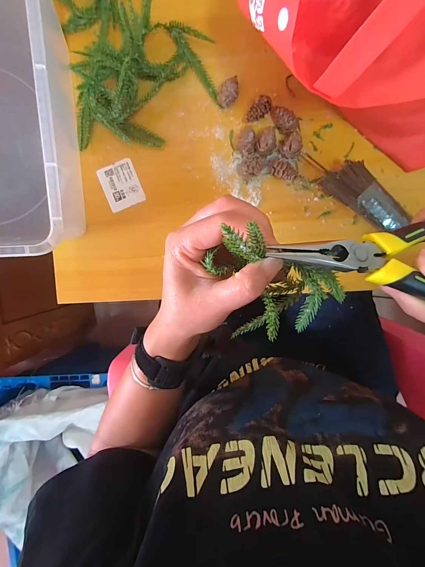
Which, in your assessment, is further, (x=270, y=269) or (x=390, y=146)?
(x=390, y=146)

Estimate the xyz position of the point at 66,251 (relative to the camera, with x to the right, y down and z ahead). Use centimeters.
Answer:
(-19.3, -4.2, 35.6)

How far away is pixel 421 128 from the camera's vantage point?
282 millimetres

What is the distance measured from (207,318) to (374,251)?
0.111m

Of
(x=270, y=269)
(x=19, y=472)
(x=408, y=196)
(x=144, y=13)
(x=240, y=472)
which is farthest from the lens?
(x=19, y=472)

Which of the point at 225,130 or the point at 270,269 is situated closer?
the point at 270,269

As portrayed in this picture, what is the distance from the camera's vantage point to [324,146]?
1.101ft

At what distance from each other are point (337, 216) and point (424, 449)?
258 mm

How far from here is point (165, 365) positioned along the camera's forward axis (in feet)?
0.747

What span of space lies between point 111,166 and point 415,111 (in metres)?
0.346

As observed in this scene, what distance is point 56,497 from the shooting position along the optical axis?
230 mm

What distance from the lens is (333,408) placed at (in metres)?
0.212

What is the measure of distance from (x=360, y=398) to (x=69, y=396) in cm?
57.8

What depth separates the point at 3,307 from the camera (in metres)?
0.529

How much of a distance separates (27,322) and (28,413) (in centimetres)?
18.7

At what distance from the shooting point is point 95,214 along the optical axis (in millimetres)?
356

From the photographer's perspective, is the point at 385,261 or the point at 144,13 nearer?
the point at 385,261

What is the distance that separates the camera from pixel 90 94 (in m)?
0.309

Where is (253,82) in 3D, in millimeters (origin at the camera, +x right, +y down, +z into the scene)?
(51, -246, 330)

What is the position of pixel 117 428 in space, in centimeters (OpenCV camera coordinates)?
(-9.4, 14.3, 26.5)

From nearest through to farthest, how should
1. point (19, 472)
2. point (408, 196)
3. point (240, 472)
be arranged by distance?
point (240, 472)
point (408, 196)
point (19, 472)

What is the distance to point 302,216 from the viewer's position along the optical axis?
345mm

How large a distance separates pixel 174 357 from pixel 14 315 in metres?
0.498
